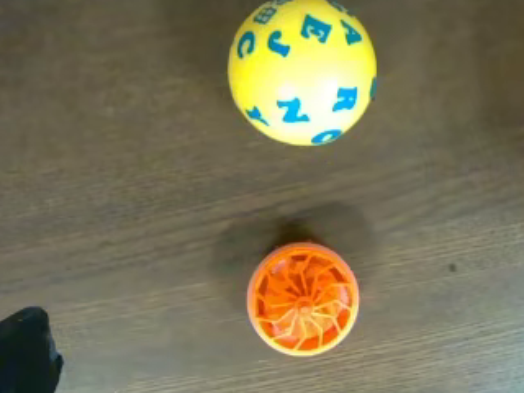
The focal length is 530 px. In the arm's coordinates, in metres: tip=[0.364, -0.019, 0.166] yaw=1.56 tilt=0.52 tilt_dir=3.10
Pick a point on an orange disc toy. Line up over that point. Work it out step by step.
Orange disc toy: at (303, 297)
Where the gripper would land: (303, 240)
Offset right in the picture ≈ 0.000 m
Offset up in the picture ≈ -0.025 m
Picture right, in the arm's axes = (cos(yaw), sin(yaw)) = (cos(1.56), sin(1.56)) = (0.011, 1.000)
Picture up, in the arm's axes = (-sin(yaw), cos(yaw)) = (-1.000, 0.011)
Move = offset right * picture right + offset up * picture up = 0.000 * (0.011, 1.000) + (-0.025) * (-1.000, 0.011) = (0.025, 0.000) m
Goal = tip + move = (0.364, -0.019) + (0.025, 0.000) = (0.389, -0.019) m
Length of the move = sqrt(0.025^2 + 0.000^2) = 0.025 m
Already lined up (within 0.02 m)? 0.025 >= 0.02, so no
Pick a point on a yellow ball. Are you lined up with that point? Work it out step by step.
Yellow ball: at (302, 67)
Where the gripper would land: (303, 240)
Offset right in the picture ≈ -0.002 m
Offset up in the picture ≈ 0.072 m
Picture right, in the arm's axes = (cos(yaw), sin(yaw)) = (cos(1.56), sin(1.56)) = (0.011, 1.000)
Picture up, in the arm's axes = (-sin(yaw), cos(yaw)) = (-1.000, 0.011)
Move = offset right * picture right + offset up * picture up = -0.002 * (0.011, 1.000) + 0.072 * (-1.000, 0.011) = (-0.072, -0.001) m
Goal = tip + move = (0.364, -0.019) + (-0.072, -0.001) = (0.292, -0.020) m
Length of the move = sqrt((-0.072)^2 + (-0.001)^2) = 0.072 m
Lined up (within 0.02 m)? 0.072 >= 0.02, so no
